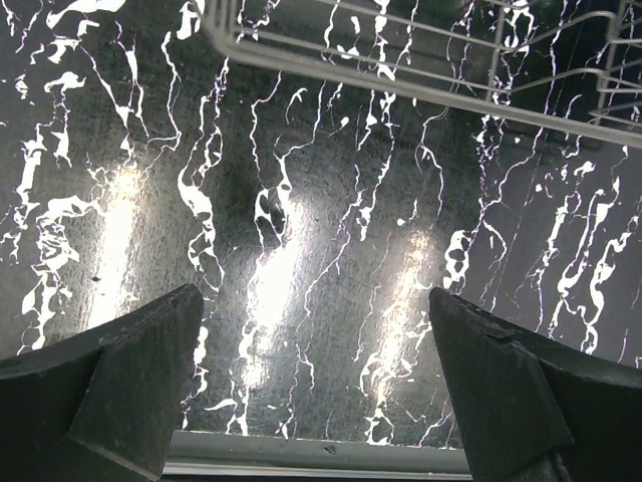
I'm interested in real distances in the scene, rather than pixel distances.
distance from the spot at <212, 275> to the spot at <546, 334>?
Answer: 319 mm.
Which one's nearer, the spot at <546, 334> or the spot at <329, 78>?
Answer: The spot at <329, 78>.
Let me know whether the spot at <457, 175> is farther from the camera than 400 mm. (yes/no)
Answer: No.
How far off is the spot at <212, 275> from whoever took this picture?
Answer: 283 mm.
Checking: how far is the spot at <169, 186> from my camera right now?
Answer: 265 mm.
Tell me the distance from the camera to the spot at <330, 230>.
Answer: 301 mm.
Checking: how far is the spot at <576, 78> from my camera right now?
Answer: 336 mm.
